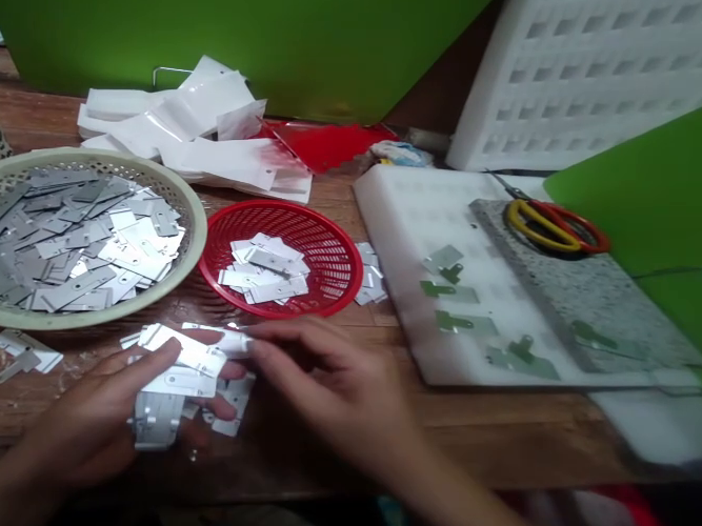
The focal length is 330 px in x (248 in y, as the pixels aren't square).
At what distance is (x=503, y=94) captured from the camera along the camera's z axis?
1.679 feet

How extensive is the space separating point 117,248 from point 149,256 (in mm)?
31

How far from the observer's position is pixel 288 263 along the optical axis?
382 mm

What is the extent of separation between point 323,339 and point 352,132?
0.525 meters

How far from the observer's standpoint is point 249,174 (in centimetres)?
38.9

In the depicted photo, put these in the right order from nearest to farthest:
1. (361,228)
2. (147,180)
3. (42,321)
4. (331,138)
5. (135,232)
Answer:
(42,321), (135,232), (147,180), (361,228), (331,138)

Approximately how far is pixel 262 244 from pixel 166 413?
0.772 ft

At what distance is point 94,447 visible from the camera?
0.606 ft

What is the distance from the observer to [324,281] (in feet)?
1.358

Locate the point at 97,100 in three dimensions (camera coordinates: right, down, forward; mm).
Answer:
(-323, -294, 333)

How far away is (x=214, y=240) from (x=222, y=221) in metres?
0.030

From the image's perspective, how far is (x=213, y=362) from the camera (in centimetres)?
25.1

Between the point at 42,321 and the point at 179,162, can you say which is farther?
the point at 179,162

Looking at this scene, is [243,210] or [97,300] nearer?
[97,300]

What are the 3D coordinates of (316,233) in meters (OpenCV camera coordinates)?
(-0.036, -0.043, 0.402)

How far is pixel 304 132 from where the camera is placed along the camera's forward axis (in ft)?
1.820

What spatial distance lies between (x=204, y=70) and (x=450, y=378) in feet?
1.818

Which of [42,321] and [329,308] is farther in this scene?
[329,308]

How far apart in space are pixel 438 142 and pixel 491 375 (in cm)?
47.8

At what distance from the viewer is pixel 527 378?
39.6 cm

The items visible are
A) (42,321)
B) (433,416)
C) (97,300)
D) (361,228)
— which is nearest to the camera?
(42,321)

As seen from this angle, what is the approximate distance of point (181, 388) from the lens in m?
0.234

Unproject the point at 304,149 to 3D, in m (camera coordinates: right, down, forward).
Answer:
(-0.064, -0.244, 0.535)
